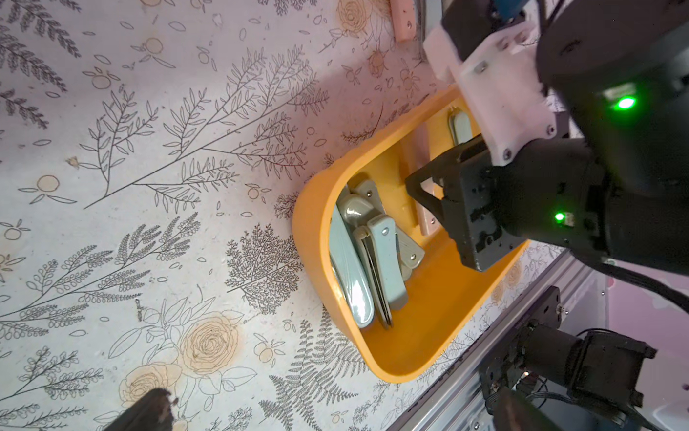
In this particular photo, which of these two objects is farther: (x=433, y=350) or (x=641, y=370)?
(x=641, y=370)

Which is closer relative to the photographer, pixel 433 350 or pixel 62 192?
pixel 62 192

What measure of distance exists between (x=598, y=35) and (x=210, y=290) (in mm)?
229

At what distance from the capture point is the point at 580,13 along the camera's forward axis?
116 mm

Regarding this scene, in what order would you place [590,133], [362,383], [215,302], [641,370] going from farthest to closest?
1. [641,370]
2. [362,383]
3. [215,302]
4. [590,133]

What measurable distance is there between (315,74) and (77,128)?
0.150 m

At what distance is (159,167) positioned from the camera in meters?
0.194

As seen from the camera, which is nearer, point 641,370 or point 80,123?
point 80,123

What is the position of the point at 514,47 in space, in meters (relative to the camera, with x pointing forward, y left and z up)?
(0.180, -0.093, 0.086)

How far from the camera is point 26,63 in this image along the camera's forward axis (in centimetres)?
15.7

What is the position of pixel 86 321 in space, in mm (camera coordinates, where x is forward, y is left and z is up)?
(182, 145, -56)

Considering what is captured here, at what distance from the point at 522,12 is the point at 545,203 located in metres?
0.096

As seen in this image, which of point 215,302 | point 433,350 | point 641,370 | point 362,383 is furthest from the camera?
point 641,370

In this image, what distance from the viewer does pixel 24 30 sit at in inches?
6.13

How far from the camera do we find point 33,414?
0.569 ft

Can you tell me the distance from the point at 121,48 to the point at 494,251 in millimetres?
246

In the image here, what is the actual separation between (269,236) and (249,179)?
4.1 centimetres

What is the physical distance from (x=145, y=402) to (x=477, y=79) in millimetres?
201

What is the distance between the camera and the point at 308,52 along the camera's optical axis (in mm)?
239

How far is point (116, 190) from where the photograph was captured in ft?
0.603

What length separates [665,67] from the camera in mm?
90

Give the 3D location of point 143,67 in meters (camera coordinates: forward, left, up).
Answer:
(0.184, 0.114, 0.079)

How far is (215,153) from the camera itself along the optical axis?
0.211 metres
